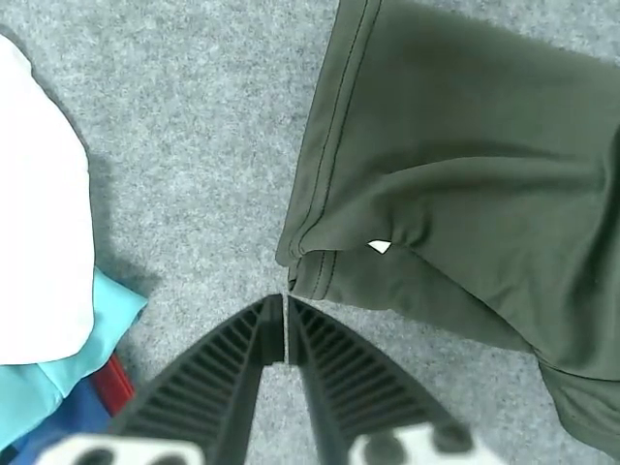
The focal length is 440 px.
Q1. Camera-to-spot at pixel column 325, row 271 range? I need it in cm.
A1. I'd say 23.8 cm.

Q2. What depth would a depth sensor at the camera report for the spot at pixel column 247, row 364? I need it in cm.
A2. Maybe 10.3 cm.

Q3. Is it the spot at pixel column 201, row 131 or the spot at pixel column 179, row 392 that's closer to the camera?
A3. The spot at pixel column 179, row 392 is the nearer one.

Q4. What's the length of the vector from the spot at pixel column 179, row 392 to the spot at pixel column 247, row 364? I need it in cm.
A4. It's about 1.7 cm.

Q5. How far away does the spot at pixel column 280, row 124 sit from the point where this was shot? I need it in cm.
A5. 23.4 cm, roughly.

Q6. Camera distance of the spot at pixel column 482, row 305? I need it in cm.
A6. Depth: 24.0 cm.

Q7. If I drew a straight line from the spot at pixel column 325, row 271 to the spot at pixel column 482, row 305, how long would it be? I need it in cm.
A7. That's roughly 8.8 cm.

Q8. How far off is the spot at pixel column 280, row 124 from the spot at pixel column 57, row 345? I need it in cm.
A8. Best guess: 15.6 cm.

